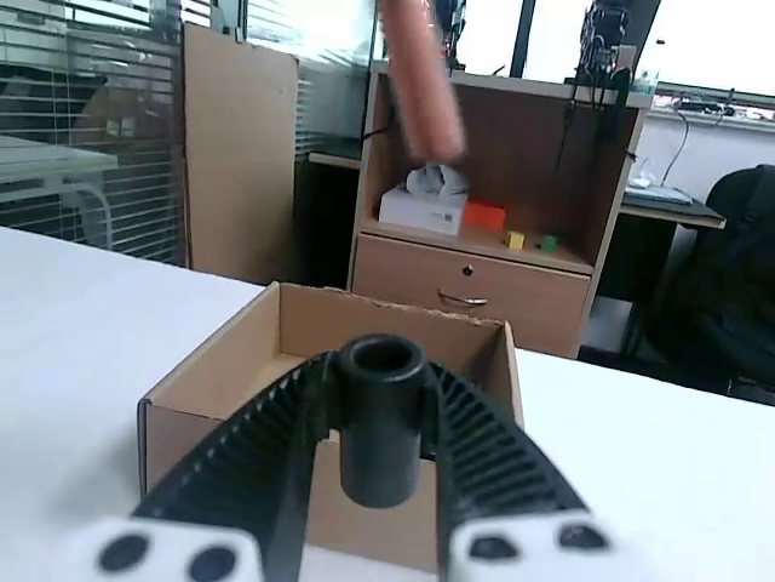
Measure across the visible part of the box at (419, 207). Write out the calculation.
Actual size ≈ 16.2 cm
Edge pixels: (382, 201), (462, 215)
Size in the image = √((462 − 382)² + (215 − 201)²) = 81 px
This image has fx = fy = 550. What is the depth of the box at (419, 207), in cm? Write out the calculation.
Depth = focal length × actual size / size in the image = 550 × 16.2 / 81 = 110.0 cm
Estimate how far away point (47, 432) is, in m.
0.259
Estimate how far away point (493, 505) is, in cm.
8.3
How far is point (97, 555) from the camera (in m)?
0.068
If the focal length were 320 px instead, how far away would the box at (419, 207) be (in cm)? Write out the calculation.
Depth = focal length × actual size / size in the image = 320 × 16.2 / 81 = 64.0 cm
